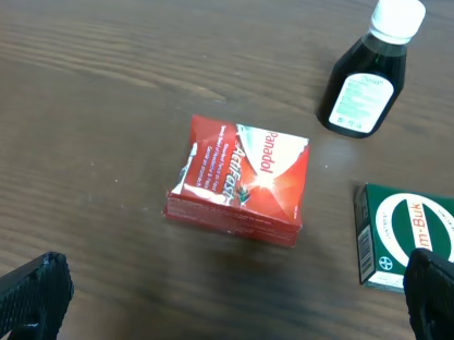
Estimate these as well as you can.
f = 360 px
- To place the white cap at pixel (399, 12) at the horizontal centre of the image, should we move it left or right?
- left
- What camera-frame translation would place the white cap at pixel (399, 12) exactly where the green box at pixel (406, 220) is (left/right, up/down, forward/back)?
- right: 0.2 cm; down: 13.3 cm; back: 0.6 cm
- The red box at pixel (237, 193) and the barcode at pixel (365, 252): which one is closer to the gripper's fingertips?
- the red box
